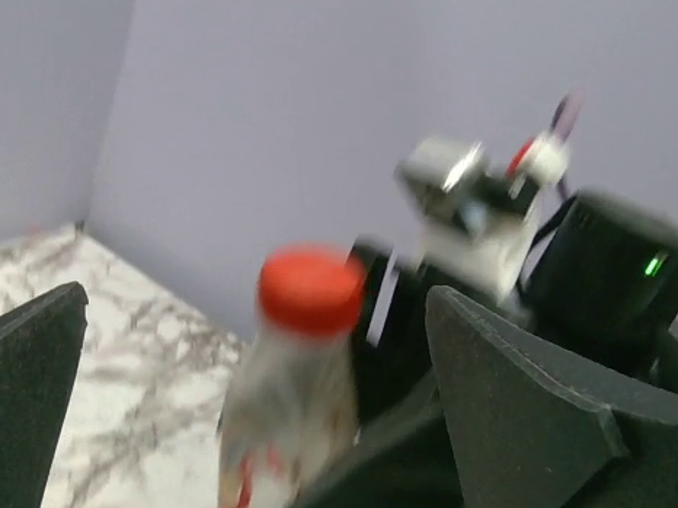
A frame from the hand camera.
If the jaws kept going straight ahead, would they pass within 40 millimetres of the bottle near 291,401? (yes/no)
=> No
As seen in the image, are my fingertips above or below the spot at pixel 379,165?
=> Below
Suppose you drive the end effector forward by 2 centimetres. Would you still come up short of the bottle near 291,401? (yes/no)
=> No
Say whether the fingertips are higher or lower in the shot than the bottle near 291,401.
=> Higher
